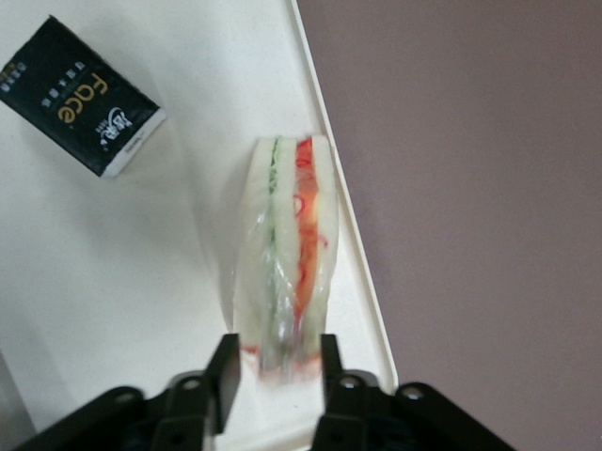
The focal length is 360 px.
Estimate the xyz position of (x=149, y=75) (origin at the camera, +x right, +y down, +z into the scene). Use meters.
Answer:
(-0.099, -0.096, 0.229)

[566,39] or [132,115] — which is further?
[566,39]

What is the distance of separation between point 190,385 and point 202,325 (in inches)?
5.87

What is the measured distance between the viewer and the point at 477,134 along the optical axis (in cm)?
26.7

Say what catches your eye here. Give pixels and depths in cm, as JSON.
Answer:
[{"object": "sandwich", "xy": [287, 254], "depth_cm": 17.4}, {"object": "tray", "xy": [141, 282], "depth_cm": 24.2}]

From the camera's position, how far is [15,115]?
221mm

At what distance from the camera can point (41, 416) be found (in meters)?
0.24

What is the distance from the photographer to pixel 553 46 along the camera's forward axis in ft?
0.88

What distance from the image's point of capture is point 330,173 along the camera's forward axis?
214mm

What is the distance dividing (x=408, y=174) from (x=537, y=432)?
0.25 meters

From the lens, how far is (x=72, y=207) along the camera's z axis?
231mm

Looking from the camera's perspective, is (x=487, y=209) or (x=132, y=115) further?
(x=487, y=209)

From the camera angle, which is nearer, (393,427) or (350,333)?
(393,427)

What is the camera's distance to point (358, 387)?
0.10 m

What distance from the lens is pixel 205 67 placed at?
0.765 feet

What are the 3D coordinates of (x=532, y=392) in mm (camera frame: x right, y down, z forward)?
(191, 140, 300)

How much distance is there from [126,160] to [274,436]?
0.724 feet

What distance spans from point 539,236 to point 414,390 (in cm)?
24.3
